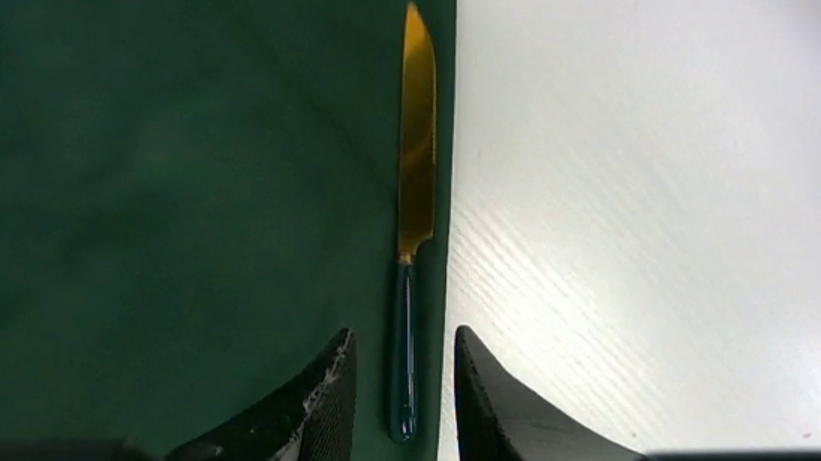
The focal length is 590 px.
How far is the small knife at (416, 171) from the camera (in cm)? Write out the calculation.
Actual size ≈ 18.3 cm
Edge pixels: (405, 441), (423, 22)
Size in pixels = √((423 − 405)² + (441 − 22)²) = 419 px
Depth = focal length × actual size / size in pixels = 590 × 18.3 / 419 = 25.8 cm
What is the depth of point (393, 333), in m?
0.257
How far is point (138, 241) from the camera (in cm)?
24.1
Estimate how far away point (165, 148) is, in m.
0.241
